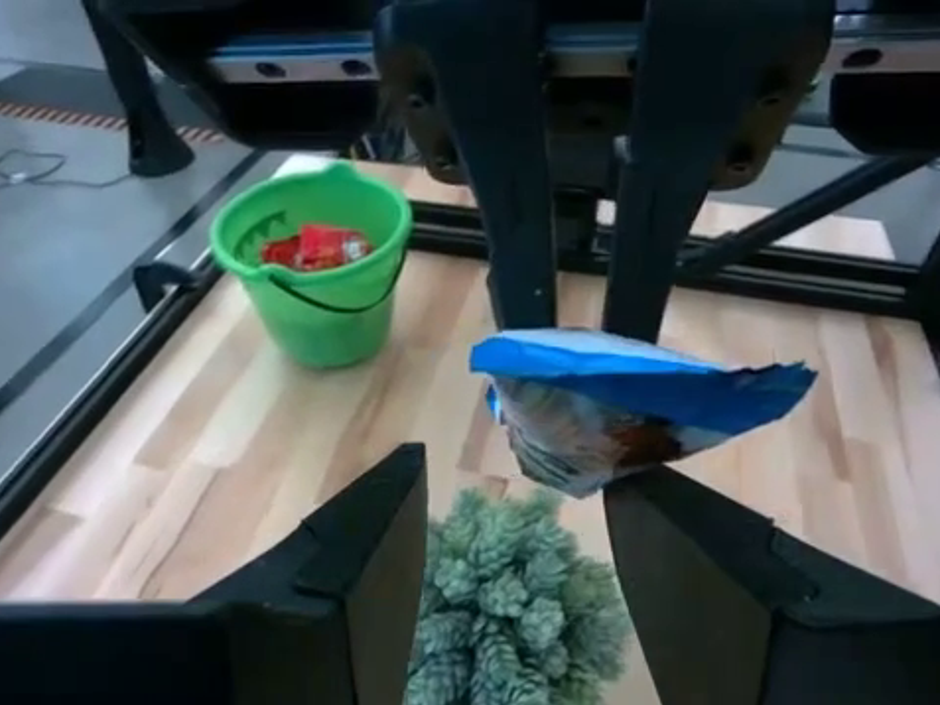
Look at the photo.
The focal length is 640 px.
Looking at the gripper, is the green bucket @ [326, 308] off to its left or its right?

I'd say left.

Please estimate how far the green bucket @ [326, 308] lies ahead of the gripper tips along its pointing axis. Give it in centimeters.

39.3 centimeters.

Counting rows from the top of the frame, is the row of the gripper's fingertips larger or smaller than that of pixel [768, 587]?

The row number is smaller for the gripper's fingertips.

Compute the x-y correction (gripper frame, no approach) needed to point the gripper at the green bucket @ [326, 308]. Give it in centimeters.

Move the gripper 11.8 centimeters left and 7.8 centimeters down.

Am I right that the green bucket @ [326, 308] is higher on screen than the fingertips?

Yes.

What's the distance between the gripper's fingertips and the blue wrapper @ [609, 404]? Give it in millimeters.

Around 37 millimeters to the blue wrapper @ [609, 404].

